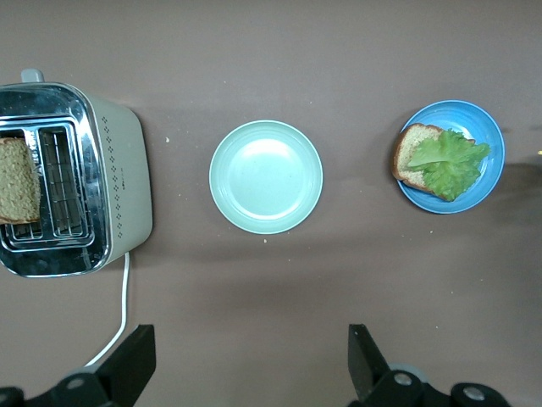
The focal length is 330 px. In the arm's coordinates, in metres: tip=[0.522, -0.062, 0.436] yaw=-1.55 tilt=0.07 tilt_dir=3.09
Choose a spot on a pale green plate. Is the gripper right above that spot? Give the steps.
Pale green plate: at (266, 175)
Spot straight below the gripper: (269, 204)
Gap right in the picture ≈ -0.004 m
Gap up in the picture ≈ 0.051 m
Picture right, in the arm's axes = (cos(yaw), sin(yaw)) = (cos(-1.55), sin(-1.55)) = (0.021, -1.000)
Picture up, in the arm's axes = (-sin(yaw), cos(yaw)) = (1.000, 0.021)
Move = gap right * picture right + gap up * picture up = -0.004 * (0.021, -1.000) + 0.051 * (1.000, 0.021) = (0.051, 0.005) m
Goal = tip + move = (0.522, -0.062) + (0.051, 0.005) = (0.573, -0.057) m
Distance to move = sqrt(0.051^2 + 0.005^2) = 0.051 m
Lined up (within 0.02 m)? 0.051 >= 0.02, so no
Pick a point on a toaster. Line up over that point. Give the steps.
Toaster: at (118, 181)
Spot straight below the gripper: (269, 204)
Gap right in the picture ≈ -0.207 m
Gap up in the picture ≈ 0.056 m
Picture right, in the arm's axes = (cos(yaw), sin(yaw)) = (cos(-1.55), sin(-1.55)) = (0.021, -1.000)
Picture up, in the arm's axes = (-sin(yaw), cos(yaw)) = (1.000, 0.021)
Move = gap right * picture right + gap up * picture up = -0.207 * (0.021, -1.000) + 0.056 * (1.000, 0.021) = (0.052, 0.208) m
Goal = tip + move = (0.522, -0.062) + (0.052, 0.208) = (0.574, 0.146) m
Distance to move = sqrt(0.052^2 + 0.208^2) = 0.214 m
Lined up before the move (within 0.02 m)? 0.214 >= 0.02, so no
